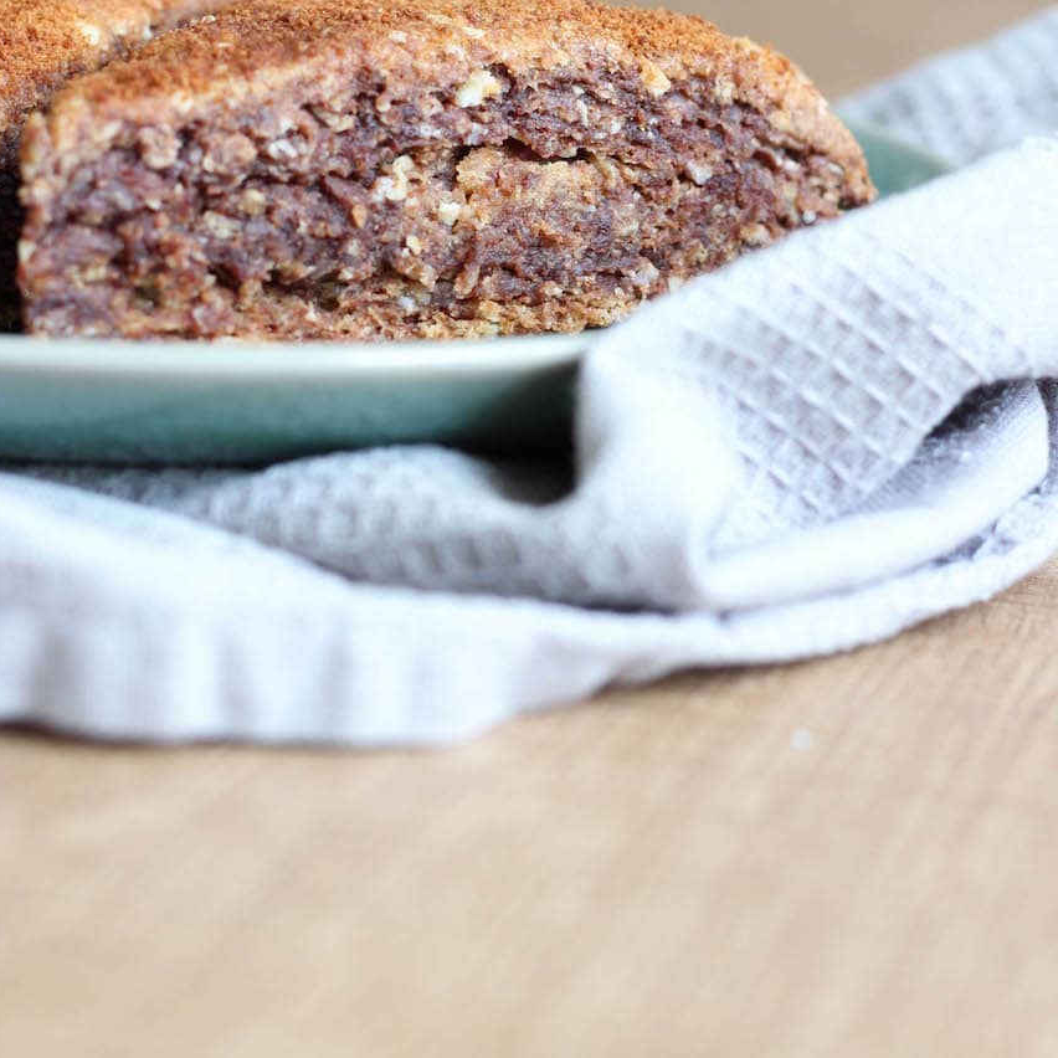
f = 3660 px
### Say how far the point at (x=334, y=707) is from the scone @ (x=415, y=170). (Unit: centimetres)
Roughly 8.0 cm in a straight line.

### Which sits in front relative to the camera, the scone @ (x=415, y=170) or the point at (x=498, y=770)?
Should be the point at (x=498, y=770).

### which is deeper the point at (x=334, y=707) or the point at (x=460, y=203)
My answer is the point at (x=460, y=203).

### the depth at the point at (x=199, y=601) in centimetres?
Looks like 36.3 cm.

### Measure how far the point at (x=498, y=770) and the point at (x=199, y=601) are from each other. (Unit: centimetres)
3.4 cm or so.

